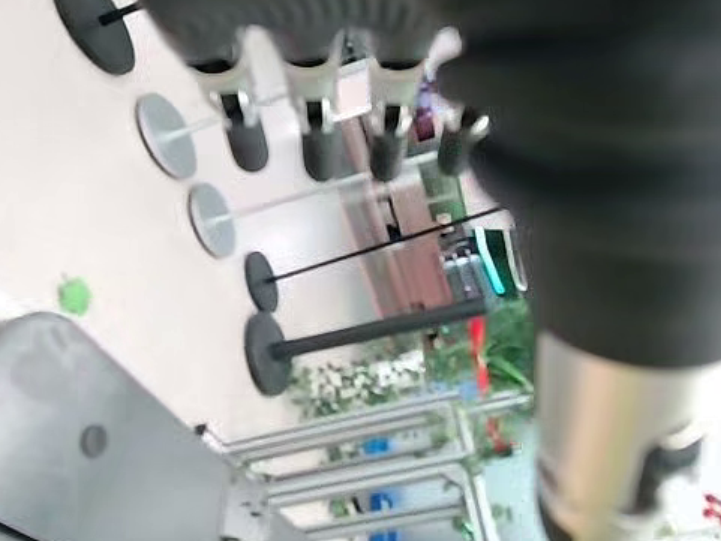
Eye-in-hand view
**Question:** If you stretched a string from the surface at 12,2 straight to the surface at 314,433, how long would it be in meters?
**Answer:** 1.077

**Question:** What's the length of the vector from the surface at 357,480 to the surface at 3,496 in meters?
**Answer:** 0.874

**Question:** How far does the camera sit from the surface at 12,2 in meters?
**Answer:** 0.948

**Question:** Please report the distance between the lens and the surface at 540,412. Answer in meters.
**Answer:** 0.082

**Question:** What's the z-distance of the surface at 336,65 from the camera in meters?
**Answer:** 0.146

